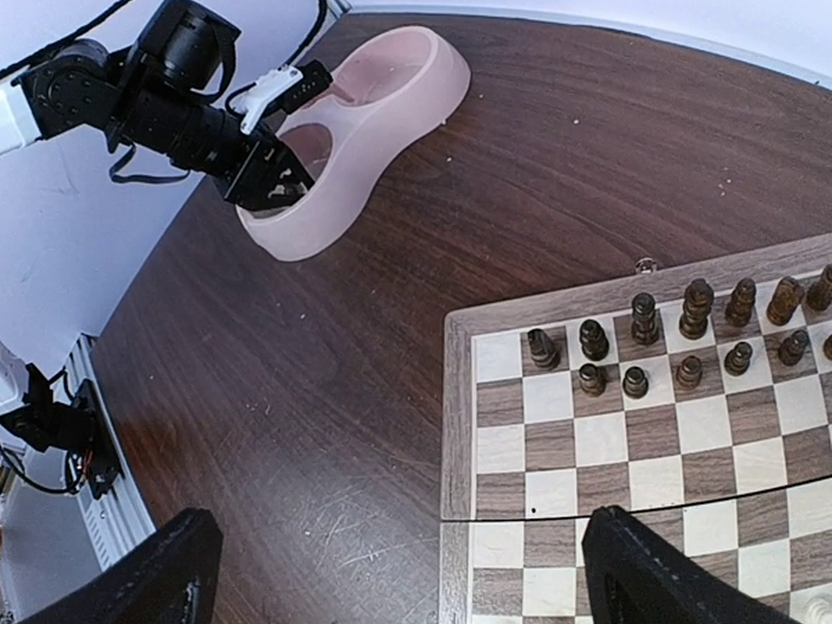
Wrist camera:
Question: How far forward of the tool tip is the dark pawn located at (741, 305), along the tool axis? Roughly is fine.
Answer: 5 inches

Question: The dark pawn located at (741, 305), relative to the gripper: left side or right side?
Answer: right

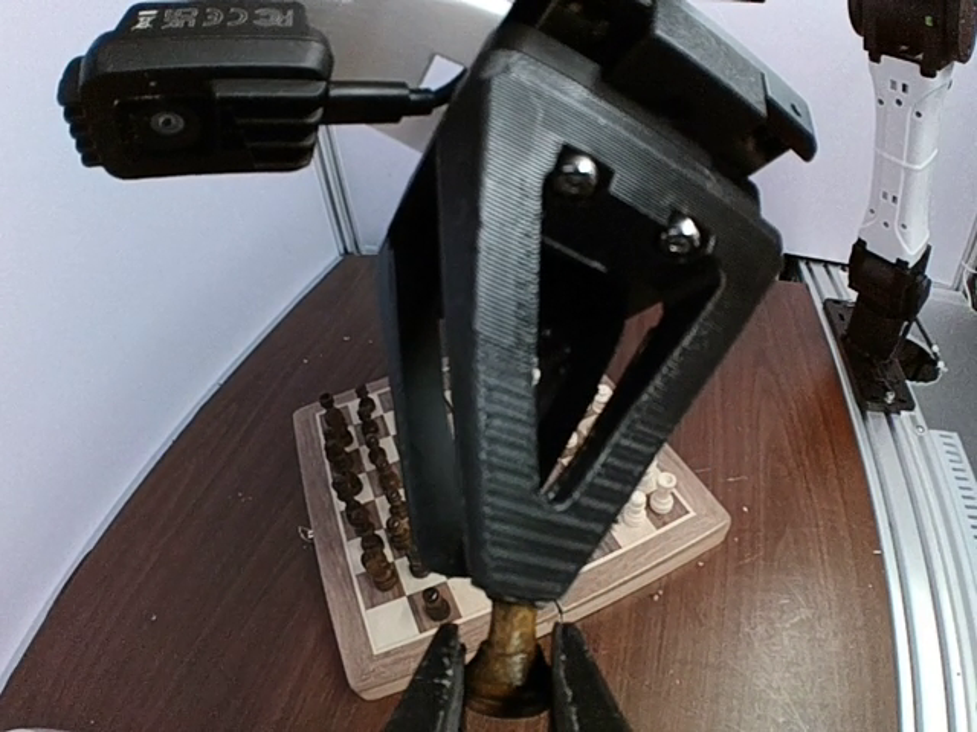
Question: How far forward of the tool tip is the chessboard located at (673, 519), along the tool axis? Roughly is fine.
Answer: 8 inches

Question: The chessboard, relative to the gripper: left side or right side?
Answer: right

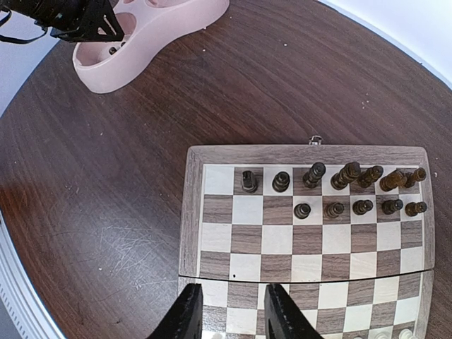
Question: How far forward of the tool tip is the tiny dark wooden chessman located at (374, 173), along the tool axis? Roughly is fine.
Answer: 4 inches

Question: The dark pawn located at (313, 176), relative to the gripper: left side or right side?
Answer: right

